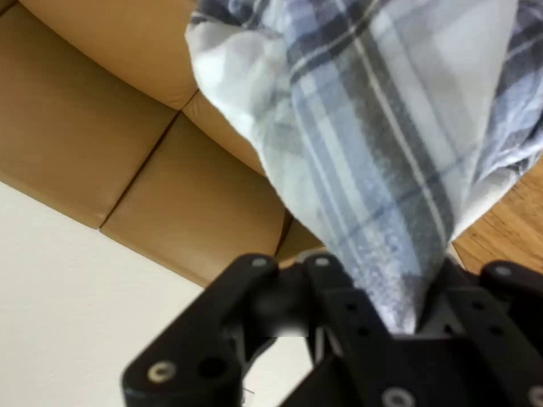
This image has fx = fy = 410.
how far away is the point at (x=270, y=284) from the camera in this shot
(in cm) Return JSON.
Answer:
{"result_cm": 11}
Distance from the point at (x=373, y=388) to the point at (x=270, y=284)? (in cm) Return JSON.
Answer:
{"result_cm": 5}
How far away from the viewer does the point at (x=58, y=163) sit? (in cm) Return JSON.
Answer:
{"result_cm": 128}
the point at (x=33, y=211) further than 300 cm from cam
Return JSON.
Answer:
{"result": false}
